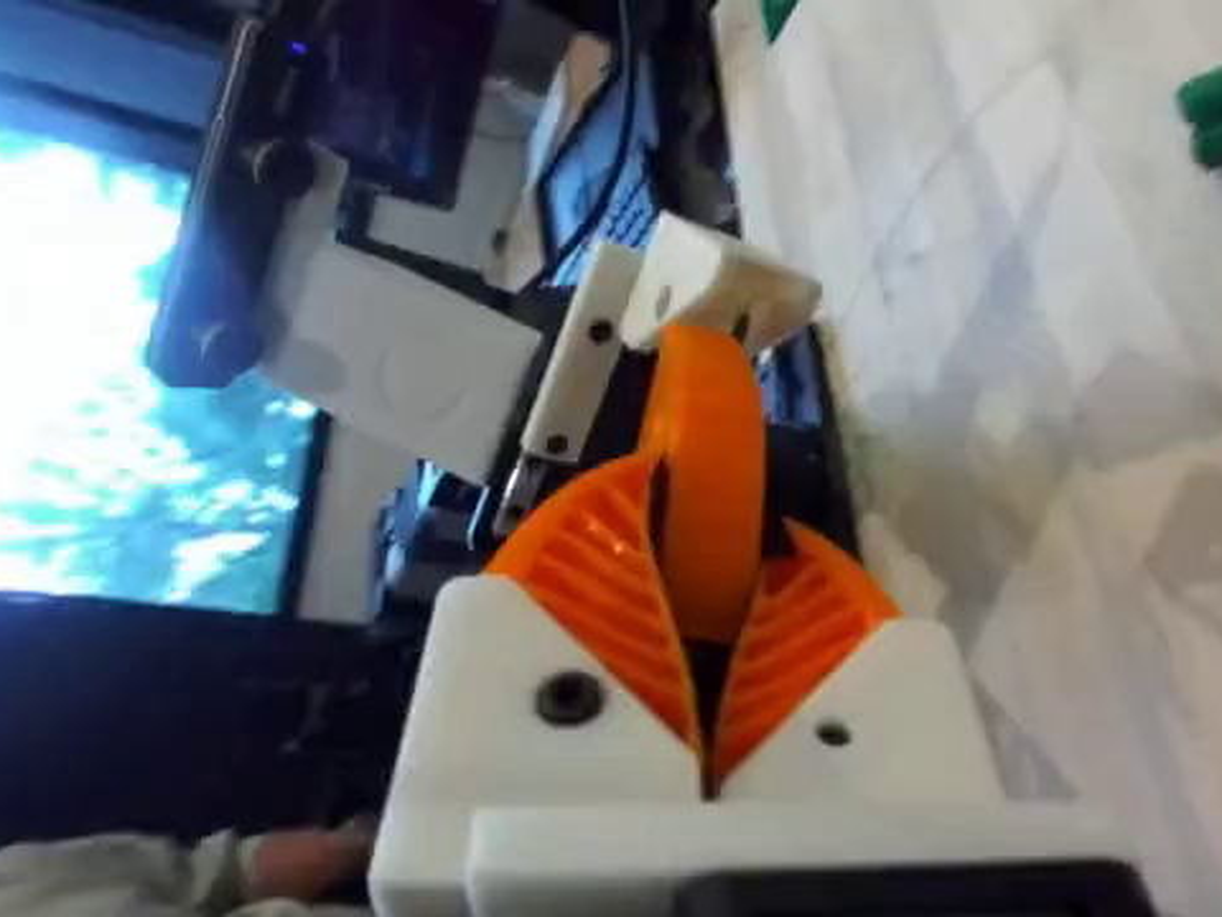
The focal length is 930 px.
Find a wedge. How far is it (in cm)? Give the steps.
Location: (706, 485)
Endpoints: (653, 483), (765, 483)
Apparent size = 765 − 653 = 112 px
True size ≈ 2.2 cm
Distance from the camera = focal length × true size / apparent size = 930 × 2.2 / 112 = 18.3 cm
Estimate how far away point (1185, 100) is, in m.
0.292
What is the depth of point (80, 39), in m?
3.335
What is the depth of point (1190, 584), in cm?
28.6
